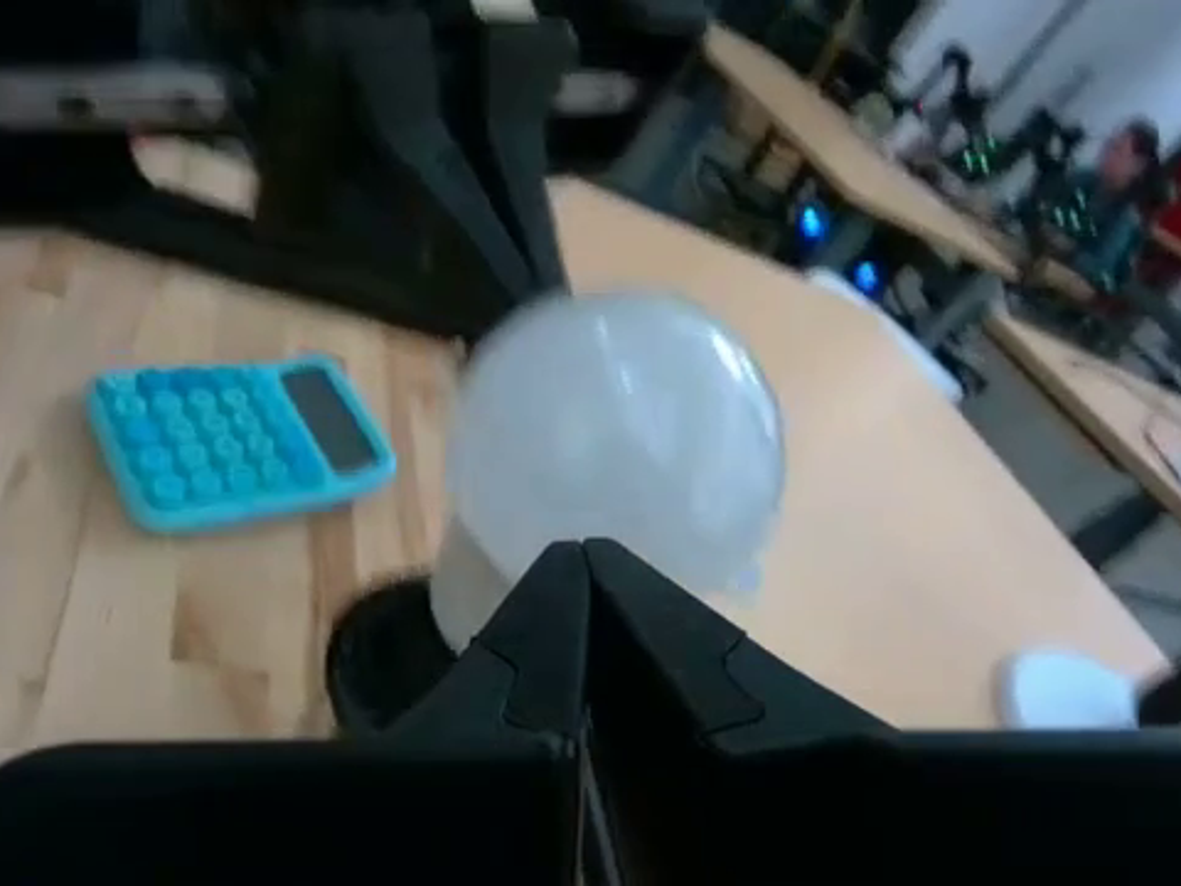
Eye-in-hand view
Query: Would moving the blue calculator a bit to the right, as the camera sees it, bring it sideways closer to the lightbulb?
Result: yes
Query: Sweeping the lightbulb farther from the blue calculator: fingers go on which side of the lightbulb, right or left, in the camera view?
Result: left
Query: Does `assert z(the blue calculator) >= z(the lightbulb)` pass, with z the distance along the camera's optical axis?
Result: yes
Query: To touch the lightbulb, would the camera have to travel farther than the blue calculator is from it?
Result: no
